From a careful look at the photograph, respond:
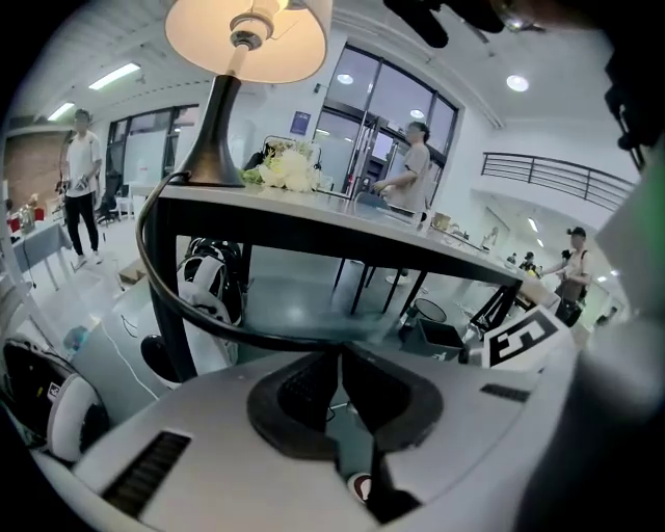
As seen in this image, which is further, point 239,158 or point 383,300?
point 239,158

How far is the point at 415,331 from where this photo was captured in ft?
2.401

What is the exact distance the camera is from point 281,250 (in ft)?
5.543

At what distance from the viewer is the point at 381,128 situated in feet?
8.971

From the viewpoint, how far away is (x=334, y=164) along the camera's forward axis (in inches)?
116.78

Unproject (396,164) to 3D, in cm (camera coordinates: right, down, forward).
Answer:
(143.6, -235.9, 325.9)

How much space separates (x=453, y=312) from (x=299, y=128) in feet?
12.178

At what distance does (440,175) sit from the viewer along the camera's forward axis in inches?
138.42

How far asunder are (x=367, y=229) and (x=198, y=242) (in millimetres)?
883

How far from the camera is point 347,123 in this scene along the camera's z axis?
263.8cm

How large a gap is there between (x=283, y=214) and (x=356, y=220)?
61 millimetres

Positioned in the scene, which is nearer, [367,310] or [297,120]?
[367,310]

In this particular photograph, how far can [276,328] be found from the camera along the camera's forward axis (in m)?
0.803

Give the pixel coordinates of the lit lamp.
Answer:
(247, 43)

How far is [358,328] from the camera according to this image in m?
0.979

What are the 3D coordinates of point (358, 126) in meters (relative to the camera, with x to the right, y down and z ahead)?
(0.484, -2.919, 2.695)

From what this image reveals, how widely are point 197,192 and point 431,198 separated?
195.34 inches

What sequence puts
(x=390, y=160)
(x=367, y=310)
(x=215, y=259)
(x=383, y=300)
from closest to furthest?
(x=215, y=259), (x=367, y=310), (x=383, y=300), (x=390, y=160)
